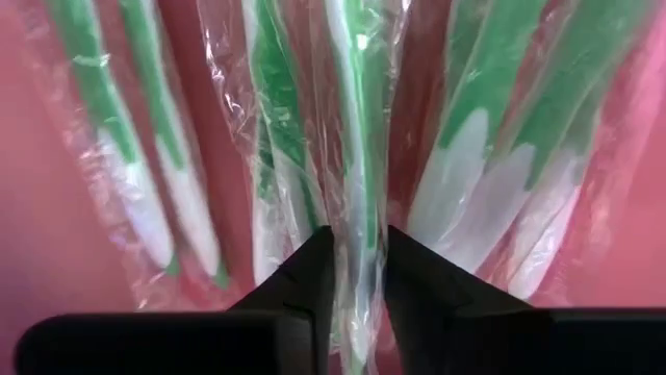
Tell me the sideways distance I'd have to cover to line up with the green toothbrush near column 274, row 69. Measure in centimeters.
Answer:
left 2.5
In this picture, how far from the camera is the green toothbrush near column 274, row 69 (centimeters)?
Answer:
8.6
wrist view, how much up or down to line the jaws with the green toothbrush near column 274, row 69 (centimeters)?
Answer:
up 5.3
